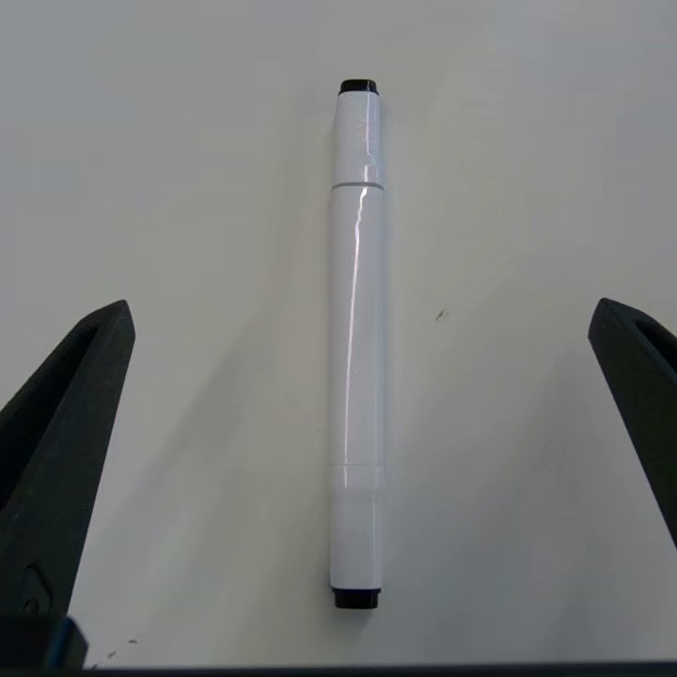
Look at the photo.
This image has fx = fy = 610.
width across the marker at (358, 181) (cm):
1.5
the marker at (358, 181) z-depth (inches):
7.0
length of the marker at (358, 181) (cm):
15.3
